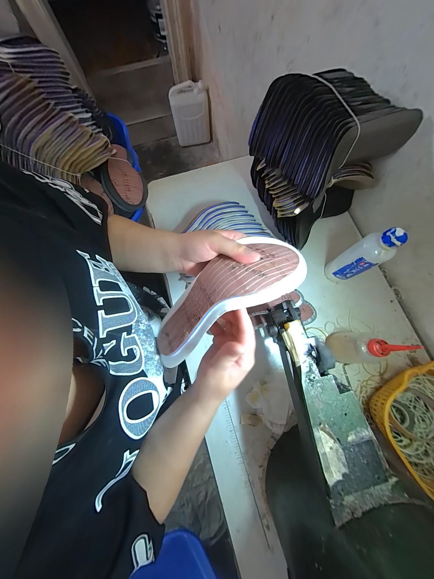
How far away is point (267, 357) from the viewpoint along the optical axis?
16.75 inches

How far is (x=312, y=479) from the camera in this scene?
27.4 cm

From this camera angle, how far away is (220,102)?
3.901 feet

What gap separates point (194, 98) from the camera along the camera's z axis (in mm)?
1288

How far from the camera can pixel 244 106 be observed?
0.936 m

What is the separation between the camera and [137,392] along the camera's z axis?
0.212m

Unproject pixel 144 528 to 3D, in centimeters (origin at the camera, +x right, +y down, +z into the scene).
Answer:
(-8.3, 27.6, 21.6)

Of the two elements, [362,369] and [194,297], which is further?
[362,369]

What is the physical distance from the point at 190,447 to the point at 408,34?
2.331 ft

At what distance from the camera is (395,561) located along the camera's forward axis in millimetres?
166

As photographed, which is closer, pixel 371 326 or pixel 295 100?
pixel 295 100

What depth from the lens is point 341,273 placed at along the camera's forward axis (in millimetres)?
412

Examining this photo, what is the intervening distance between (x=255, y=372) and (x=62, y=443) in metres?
0.341

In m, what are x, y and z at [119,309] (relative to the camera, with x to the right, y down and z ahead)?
(-0.122, 0.025, 0.236)

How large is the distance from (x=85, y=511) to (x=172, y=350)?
150 mm

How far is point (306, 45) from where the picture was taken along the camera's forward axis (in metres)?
0.469

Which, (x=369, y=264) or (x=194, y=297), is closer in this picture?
(x=194, y=297)

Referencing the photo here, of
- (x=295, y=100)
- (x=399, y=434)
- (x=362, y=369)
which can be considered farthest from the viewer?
(x=362, y=369)

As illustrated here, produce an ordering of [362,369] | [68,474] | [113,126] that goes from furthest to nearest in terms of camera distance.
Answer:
1. [113,126]
2. [362,369]
3. [68,474]

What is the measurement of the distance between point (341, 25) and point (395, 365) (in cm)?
71.9

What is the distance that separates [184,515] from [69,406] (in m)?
1.285

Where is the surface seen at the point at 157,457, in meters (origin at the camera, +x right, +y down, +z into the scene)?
(-0.082, 0.230, 0.256)

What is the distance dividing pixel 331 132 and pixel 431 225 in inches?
10.05
